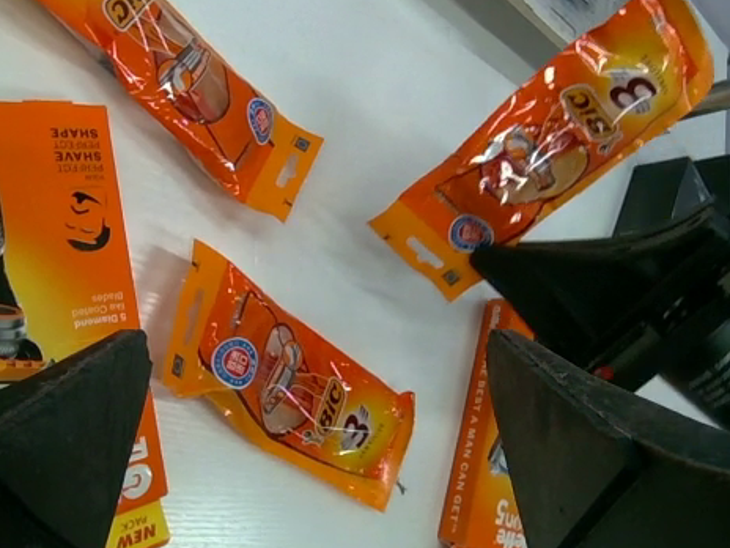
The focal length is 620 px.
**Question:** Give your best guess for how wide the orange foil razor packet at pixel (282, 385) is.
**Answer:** 2.6 inches

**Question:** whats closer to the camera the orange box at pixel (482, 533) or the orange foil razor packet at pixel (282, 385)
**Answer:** The orange foil razor packet

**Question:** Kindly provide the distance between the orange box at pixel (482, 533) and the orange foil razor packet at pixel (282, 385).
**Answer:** 7.4 inches

